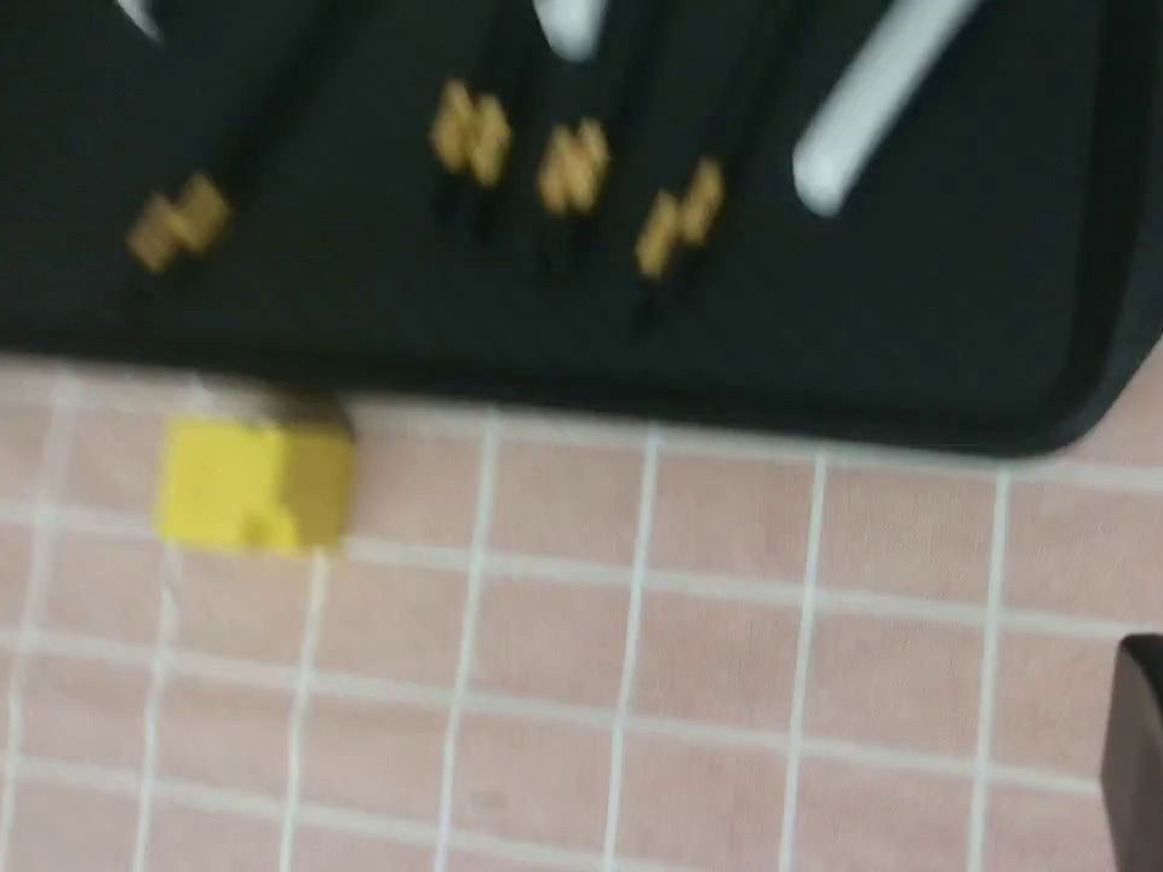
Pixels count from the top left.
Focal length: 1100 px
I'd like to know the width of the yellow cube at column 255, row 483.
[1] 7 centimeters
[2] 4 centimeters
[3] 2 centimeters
[2]

